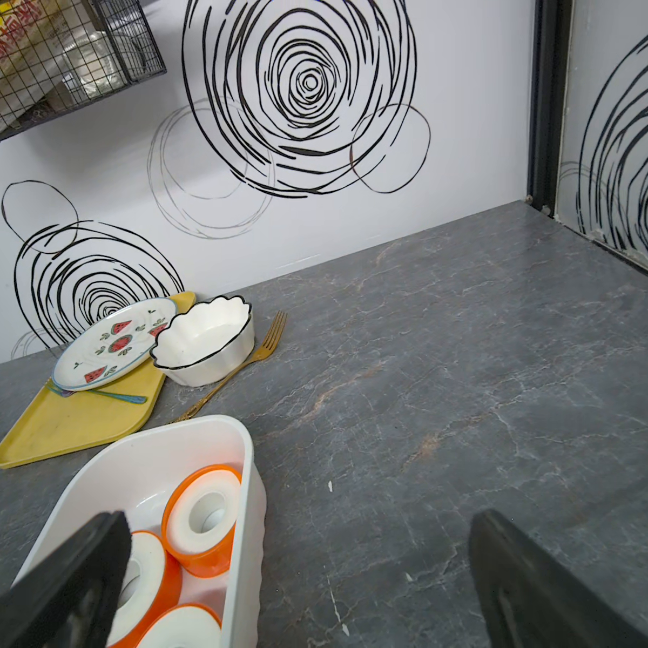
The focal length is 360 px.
The side offset from the fingertips to the gold fork works out to 3.9 cm left.
In the plane perpendicular to the gripper's axis, the tool must move to align with the orange spool seen at column 209, row 563 by 6.4 cm left and 16.9 cm down.
Counting only the direction the gripper points, the orange spool seen at column 209, row 563 is ahead of the jaw tips by 9.6 cm.
The forward distance from the fingertips along the approach axis to the gold fork is 34.6 cm.
